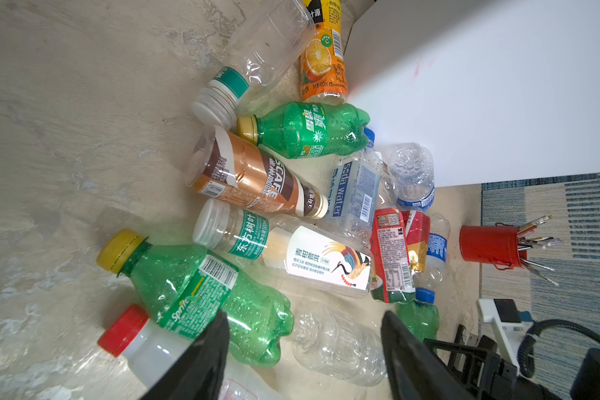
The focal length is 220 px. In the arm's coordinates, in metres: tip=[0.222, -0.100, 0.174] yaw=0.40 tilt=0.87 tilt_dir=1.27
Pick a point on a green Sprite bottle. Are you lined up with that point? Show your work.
Green Sprite bottle: pixel (205, 287)
Spot straight below the gripper: (220, 281)
Error right in the image: about -0.011 m
Error up in the image: about -0.003 m
Image right, in the arm's axes = (cos(yaw), sin(yaw)) = (cos(0.40), sin(0.40)) = (0.921, 0.389)
Image up, in the arm's axes = (-sin(yaw), cos(yaw)) = (-0.389, 0.921)
Move = error right * image right + error up * image up = -0.011 * (0.921, 0.389) + (-0.003) * (-0.389, 0.921) = (-0.009, -0.007) m
New position = tip + move = (0.222, -0.100) + (-0.009, -0.007) = (0.213, -0.107) m
Length of the move = sqrt((-0.009)^2 + (-0.007)^2) = 0.011 m
Lined up (within 0.02 m)? 0.011 < 0.02, so yes
